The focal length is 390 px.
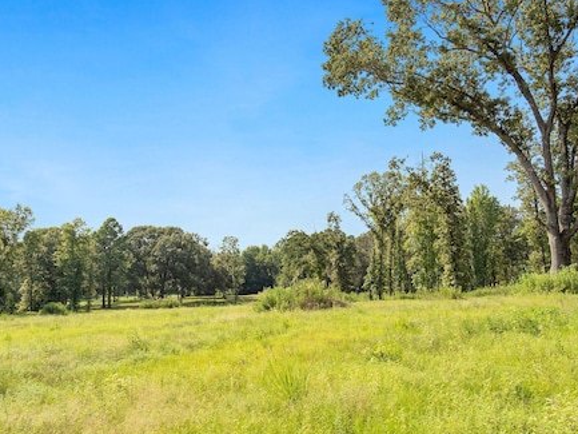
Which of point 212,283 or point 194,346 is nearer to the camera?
point 194,346

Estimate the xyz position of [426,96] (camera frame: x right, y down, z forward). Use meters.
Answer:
(7.11, -6.19, 21.20)

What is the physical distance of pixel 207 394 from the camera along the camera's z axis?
6.03m

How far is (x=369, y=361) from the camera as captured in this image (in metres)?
7.77

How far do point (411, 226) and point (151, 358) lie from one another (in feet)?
129

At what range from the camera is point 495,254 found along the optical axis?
5638 cm

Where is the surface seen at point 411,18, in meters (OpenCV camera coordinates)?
(6.43, -10.44, 21.72)

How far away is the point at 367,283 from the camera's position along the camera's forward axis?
49.7m

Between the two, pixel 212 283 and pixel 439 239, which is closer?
pixel 439 239

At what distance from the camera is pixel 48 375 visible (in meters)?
7.74

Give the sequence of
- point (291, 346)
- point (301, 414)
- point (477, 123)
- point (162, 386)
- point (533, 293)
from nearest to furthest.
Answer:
1. point (301, 414)
2. point (162, 386)
3. point (291, 346)
4. point (533, 293)
5. point (477, 123)

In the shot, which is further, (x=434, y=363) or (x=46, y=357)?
(x=46, y=357)

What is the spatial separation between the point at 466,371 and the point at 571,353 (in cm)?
231

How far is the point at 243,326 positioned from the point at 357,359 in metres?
6.03

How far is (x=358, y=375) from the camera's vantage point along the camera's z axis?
6590 millimetres

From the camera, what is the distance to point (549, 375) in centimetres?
616

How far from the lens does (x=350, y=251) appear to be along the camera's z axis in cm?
6106

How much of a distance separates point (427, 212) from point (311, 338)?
1446 inches

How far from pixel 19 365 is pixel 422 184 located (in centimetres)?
4086

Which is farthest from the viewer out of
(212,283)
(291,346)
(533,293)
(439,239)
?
(212,283)

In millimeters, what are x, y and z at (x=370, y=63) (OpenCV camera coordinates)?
(4237, -8035, 21409)

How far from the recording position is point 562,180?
69.0 feet

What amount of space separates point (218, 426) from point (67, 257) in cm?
5214
